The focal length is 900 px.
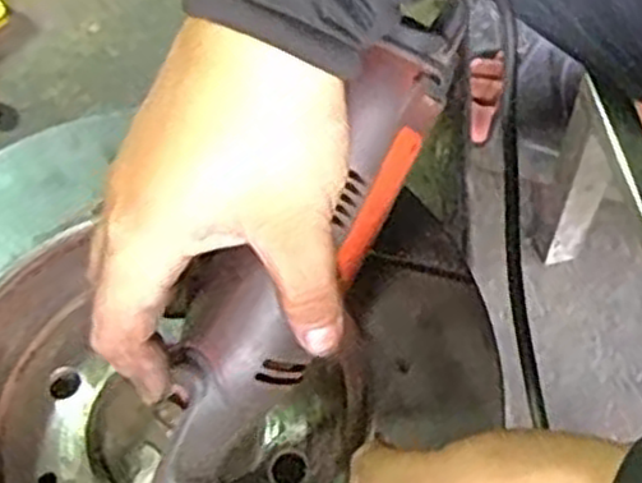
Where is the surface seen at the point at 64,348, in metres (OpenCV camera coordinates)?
(-0.105, 0.045, 0.398)

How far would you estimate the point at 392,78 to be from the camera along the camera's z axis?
0.31m

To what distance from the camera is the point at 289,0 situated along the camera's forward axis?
26.3cm

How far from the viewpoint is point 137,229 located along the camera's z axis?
0.923ft

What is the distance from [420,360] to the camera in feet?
1.13

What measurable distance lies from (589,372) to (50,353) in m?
0.37

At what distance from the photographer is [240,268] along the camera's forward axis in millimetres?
321

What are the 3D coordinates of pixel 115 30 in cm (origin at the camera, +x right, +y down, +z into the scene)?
(-10.1, -10.6, 47.1)

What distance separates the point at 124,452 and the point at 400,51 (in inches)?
7.95

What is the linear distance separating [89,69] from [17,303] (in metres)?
0.14

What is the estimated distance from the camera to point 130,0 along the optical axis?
47.8 cm

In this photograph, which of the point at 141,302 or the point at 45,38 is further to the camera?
the point at 45,38

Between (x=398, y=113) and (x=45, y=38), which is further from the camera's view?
(x=45, y=38)

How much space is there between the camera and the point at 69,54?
0.47m

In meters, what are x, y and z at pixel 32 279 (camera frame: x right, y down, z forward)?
(-0.113, 0.015, 0.381)

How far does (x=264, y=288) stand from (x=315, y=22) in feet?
0.32

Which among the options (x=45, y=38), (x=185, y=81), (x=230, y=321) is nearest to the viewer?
(x=185, y=81)

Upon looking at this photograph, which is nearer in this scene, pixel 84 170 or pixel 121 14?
pixel 84 170

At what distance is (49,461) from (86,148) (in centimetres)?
12.7

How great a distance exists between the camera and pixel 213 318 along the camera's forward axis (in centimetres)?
32.1

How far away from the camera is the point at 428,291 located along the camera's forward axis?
357 mm

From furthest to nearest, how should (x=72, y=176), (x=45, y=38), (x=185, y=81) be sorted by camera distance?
1. (x=45, y=38)
2. (x=72, y=176)
3. (x=185, y=81)

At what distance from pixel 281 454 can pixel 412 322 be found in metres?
0.08
